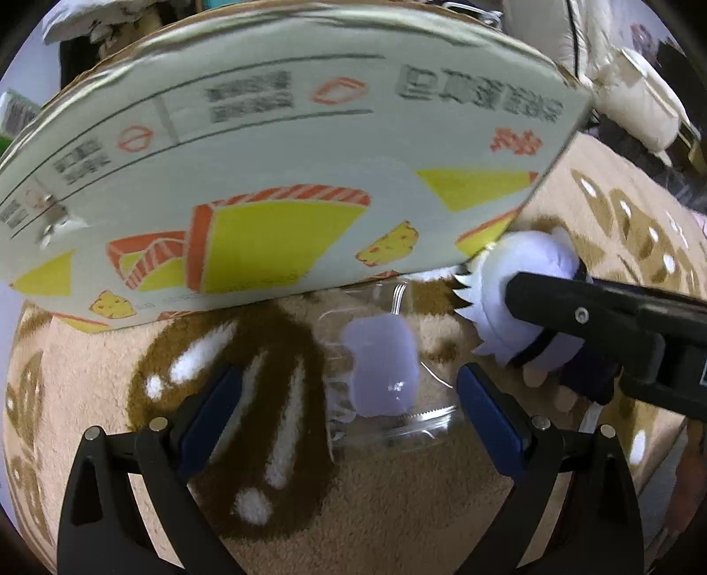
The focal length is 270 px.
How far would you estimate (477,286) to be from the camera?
0.10 m

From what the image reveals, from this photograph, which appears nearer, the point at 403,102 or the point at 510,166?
the point at 403,102

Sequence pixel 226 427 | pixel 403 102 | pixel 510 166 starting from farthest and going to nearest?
pixel 226 427, pixel 510 166, pixel 403 102

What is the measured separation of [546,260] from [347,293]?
8.3 cm

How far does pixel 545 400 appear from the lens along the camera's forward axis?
98mm

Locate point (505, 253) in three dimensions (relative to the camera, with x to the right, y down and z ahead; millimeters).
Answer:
(62, -14, 96)

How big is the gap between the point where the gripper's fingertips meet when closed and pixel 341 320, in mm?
30

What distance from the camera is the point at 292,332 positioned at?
107 mm

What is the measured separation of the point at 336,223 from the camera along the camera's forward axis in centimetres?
7.3

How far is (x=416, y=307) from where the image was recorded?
0.12 m

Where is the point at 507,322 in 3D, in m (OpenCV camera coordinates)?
(0.059, 0.013, 0.089)

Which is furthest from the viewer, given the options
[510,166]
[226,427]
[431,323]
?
[431,323]

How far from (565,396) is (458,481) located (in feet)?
0.23

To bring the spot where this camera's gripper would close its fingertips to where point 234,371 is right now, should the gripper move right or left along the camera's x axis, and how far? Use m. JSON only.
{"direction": "left", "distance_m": 0.044}

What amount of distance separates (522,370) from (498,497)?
0.194 feet

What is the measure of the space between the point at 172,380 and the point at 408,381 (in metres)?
0.10

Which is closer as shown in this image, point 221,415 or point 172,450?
point 172,450

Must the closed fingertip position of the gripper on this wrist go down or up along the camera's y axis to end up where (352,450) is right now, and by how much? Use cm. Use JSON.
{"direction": "down", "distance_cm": 2.5}

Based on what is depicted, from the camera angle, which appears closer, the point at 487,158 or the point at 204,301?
the point at 487,158

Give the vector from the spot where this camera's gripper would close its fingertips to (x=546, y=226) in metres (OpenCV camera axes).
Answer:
(0.133, -0.077, 0.015)

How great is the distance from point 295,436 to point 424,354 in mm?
60

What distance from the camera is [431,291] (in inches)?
4.68

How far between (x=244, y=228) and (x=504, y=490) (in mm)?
137

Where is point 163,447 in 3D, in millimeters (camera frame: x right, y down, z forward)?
(-52, 44, 53)

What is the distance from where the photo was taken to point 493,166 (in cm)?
6.3

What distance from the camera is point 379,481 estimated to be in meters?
0.08

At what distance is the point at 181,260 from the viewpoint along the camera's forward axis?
0.224ft
